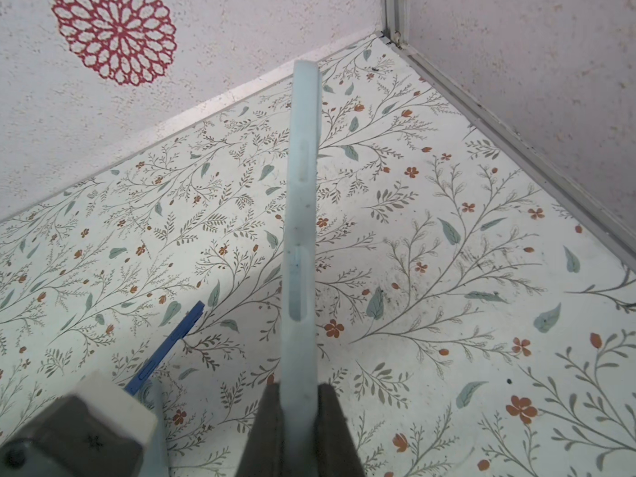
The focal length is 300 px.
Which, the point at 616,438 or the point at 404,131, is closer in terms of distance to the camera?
the point at 616,438

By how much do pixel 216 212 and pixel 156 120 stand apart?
0.984 feet

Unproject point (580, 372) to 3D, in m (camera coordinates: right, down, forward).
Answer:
(0.208, 0.099, 0.255)

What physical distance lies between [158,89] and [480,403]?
25.77 inches

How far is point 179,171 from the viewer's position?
0.510 metres

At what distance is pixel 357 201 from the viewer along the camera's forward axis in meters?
0.389

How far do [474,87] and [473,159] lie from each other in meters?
0.178

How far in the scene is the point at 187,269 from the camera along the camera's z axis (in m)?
0.401

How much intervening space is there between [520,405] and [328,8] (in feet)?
2.046

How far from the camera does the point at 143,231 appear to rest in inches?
18.07

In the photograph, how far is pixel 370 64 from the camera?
0.523 m

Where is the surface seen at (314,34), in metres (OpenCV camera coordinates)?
(-0.009, -0.373, 0.578)

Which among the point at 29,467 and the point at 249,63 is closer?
the point at 29,467

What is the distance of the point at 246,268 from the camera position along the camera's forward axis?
0.380 m

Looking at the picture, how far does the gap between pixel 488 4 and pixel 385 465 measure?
1.664 ft

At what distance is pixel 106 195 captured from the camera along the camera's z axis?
20.83 inches

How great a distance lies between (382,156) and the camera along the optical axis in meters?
0.416

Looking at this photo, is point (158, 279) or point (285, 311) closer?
point (285, 311)

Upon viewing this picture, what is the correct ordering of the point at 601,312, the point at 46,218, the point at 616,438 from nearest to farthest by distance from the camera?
1. the point at 616,438
2. the point at 601,312
3. the point at 46,218

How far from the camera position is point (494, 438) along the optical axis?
0.247 metres

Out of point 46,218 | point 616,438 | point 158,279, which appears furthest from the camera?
point 46,218

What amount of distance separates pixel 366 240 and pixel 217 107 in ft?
1.390

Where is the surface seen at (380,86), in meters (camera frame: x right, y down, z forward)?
(0.101, -0.232, 0.489)
